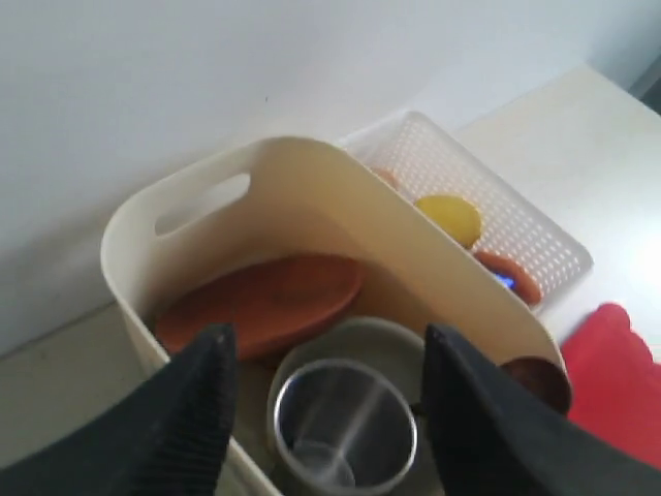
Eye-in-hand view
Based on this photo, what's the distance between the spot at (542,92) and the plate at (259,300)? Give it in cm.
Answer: About 57.9cm.
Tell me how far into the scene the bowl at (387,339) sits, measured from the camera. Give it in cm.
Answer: About 34.2cm.
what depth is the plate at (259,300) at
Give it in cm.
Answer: About 35.9cm.
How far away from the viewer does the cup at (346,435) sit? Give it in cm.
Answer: About 32.9cm.
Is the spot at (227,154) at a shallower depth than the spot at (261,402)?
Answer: Yes.
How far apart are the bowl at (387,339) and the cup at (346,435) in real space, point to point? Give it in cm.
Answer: About 6.6cm.
